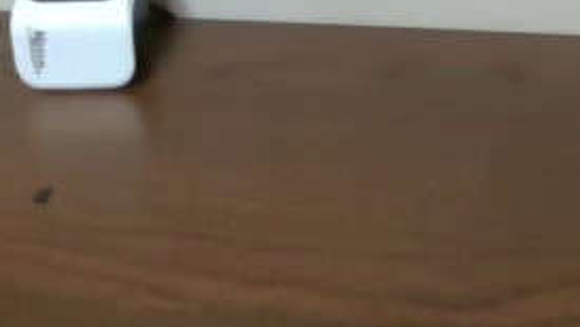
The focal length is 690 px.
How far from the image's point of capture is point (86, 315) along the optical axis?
1.088 ft

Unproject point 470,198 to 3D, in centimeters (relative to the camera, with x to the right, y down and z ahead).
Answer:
(10.5, 2.0, 40.0)

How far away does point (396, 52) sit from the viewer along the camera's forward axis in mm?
559

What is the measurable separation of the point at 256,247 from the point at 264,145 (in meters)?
0.097

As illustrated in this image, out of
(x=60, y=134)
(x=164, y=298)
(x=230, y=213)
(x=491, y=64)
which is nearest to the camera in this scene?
(x=164, y=298)

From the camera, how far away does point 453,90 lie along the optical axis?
50.6 cm

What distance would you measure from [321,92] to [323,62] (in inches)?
1.93

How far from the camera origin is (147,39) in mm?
587

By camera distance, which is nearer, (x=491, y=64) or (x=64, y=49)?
(x=64, y=49)

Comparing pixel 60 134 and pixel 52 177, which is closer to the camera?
pixel 52 177

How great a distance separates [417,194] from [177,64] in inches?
9.37

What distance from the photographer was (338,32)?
59.3 centimetres

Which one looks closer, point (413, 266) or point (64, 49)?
point (413, 266)

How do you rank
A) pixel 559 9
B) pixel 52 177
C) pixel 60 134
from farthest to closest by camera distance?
pixel 559 9
pixel 60 134
pixel 52 177

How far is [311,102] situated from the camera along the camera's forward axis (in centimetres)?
49.5

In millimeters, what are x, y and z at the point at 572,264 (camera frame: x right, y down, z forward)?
(144, 51, 354)

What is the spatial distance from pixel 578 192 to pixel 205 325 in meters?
0.229

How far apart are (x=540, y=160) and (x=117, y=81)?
0.300 m

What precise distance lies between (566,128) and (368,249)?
0.607 ft

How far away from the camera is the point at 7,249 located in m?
0.371

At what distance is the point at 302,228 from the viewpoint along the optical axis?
0.381 meters

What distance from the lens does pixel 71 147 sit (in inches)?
17.81

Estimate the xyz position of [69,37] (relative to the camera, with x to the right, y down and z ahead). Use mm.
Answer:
(-157, -90, 485)
